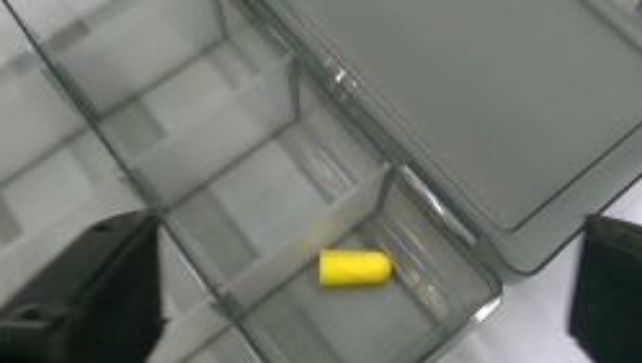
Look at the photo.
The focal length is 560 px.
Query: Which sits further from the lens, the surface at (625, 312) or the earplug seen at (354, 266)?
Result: The earplug seen at (354, 266).
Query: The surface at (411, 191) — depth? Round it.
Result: Roughly 17 cm.
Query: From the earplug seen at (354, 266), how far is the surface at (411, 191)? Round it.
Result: Roughly 3 cm.
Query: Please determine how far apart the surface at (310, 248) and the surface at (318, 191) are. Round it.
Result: Roughly 3 cm.
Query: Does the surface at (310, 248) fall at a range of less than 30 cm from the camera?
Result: Yes.
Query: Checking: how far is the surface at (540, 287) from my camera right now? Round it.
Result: Roughly 20 cm.
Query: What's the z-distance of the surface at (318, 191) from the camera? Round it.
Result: Roughly 21 cm.
